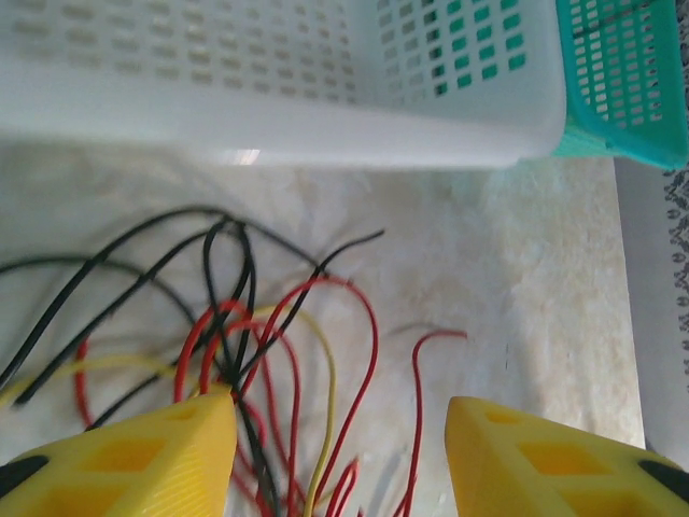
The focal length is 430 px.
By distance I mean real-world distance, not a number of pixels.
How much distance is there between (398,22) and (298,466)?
0.829 ft

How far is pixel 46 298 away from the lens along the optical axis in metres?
0.16

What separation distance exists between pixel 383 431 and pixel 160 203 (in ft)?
0.60

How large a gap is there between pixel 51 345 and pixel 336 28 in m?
0.22

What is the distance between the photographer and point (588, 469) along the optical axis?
6.6cm

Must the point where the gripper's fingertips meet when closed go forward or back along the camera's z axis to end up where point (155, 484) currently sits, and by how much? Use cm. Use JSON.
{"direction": "back", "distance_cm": 3.6}

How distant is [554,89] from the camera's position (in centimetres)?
20.6

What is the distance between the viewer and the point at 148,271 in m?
0.18

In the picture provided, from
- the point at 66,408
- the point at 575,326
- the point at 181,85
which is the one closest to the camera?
the point at 181,85

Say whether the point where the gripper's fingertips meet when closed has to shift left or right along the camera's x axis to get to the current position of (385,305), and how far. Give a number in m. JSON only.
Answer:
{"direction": "right", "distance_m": 0.030}

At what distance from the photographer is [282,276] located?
22.2 cm

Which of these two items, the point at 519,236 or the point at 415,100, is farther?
the point at 519,236

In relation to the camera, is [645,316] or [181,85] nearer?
[181,85]

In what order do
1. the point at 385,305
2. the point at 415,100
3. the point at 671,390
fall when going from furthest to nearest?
the point at 671,390 → the point at 385,305 → the point at 415,100

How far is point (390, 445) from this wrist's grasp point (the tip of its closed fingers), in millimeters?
188

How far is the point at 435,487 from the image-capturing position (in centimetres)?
28.5

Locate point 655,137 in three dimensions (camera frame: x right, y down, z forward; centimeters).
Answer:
(29.1, -11.4, 38.4)

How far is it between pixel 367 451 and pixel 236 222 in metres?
0.15

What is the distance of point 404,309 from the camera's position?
27.9 cm

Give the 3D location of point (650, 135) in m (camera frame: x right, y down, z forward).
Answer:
(0.289, -0.117, 0.386)

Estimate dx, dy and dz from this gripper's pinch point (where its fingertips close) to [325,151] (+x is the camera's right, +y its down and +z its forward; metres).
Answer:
(-0.004, -0.064, 0.020)

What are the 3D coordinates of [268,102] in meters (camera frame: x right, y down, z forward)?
(-0.017, -0.038, 0.102)

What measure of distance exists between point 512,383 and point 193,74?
0.33 m

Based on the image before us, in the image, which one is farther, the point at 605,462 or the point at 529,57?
the point at 529,57

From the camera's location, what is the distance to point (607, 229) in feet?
1.74

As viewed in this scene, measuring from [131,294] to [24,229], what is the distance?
1.73 inches

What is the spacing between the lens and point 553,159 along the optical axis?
44.4cm
